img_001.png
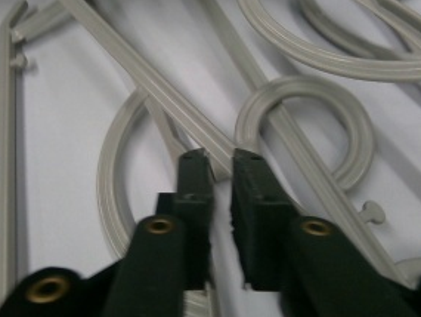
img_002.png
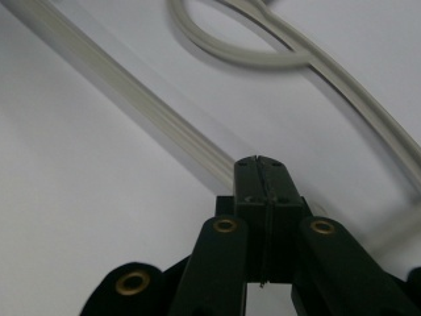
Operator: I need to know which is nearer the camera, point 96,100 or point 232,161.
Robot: point 232,161
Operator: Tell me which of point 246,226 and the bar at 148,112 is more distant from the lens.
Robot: bar at 148,112
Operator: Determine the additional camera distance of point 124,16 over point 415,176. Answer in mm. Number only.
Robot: 78
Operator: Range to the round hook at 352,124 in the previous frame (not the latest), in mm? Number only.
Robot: 159
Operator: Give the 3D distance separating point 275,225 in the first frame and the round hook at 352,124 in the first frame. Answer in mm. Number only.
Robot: 103
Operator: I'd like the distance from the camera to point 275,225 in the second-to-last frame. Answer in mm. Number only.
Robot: 76
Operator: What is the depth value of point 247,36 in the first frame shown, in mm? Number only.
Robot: 198
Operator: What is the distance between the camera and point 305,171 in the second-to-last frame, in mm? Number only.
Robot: 144
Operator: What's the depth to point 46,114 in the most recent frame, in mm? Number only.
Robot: 174
